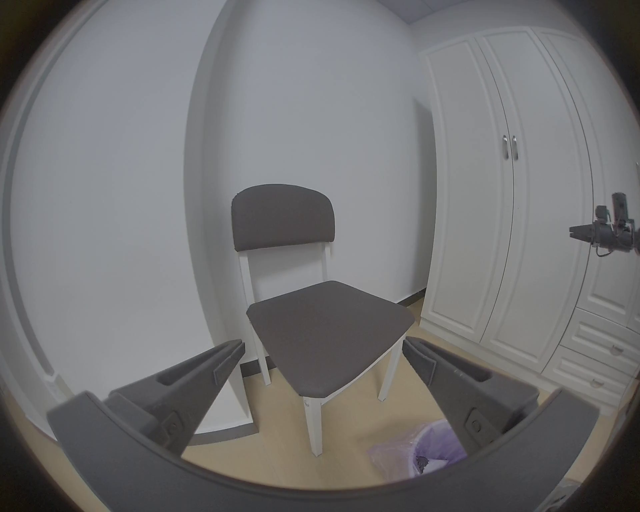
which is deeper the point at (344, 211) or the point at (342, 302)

The point at (344, 211)

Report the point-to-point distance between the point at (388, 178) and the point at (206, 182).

85.7 cm

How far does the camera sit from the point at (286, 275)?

68.2 cm

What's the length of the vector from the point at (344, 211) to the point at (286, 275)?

37.8 cm

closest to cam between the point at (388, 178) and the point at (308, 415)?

The point at (308, 415)

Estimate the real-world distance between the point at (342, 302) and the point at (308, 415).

32.1 cm

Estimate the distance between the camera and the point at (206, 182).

46.5 cm

